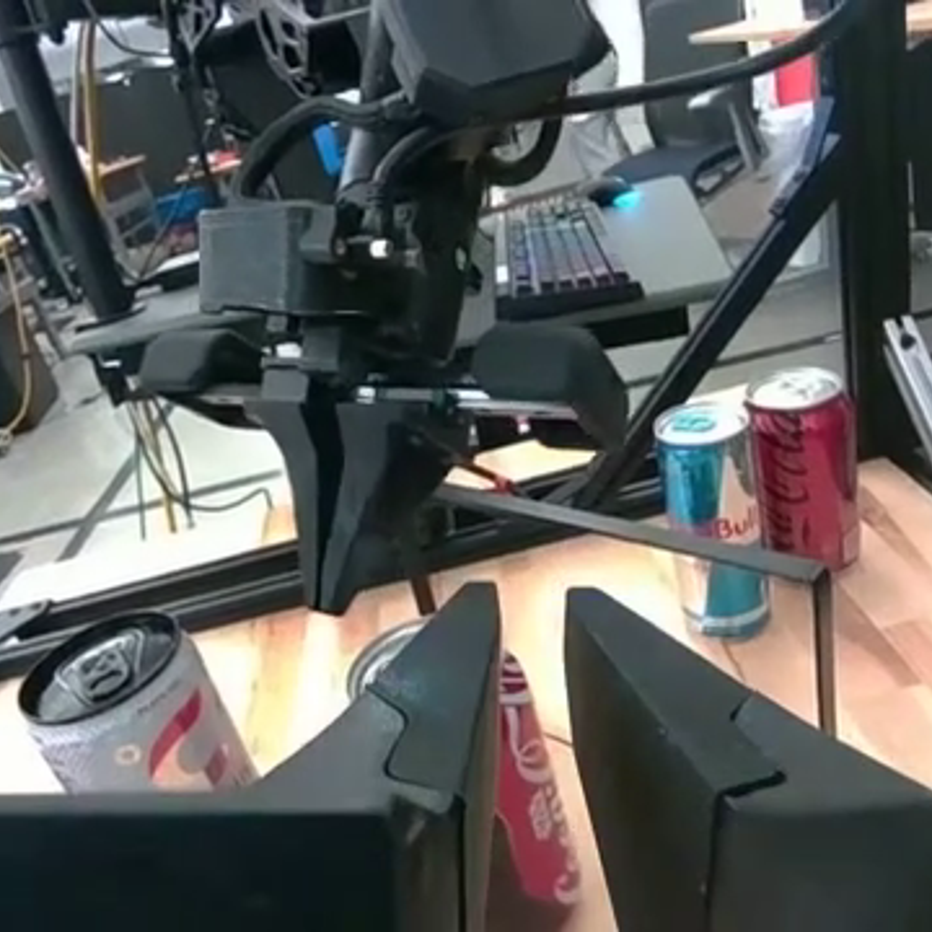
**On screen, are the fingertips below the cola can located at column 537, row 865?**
No.

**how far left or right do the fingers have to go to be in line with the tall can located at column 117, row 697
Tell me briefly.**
It's 0.114m to the left.

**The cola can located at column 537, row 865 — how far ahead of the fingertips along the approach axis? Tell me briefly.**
Approximately 0.136m.

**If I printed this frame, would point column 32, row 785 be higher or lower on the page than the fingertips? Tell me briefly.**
In the frame, point column 32, row 785 appears lower than the fingertips.

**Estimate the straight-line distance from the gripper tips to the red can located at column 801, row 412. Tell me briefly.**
It measures 0.411m.

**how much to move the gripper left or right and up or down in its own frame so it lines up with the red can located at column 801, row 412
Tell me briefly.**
Move 0.184m to the right and 0.074m down.

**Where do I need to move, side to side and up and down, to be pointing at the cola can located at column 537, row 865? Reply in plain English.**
0.019m to the right and 0.178m down to line up with the cola can located at column 537, row 865.

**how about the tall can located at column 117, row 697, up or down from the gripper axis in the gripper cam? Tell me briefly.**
Down, as the camera sees it.

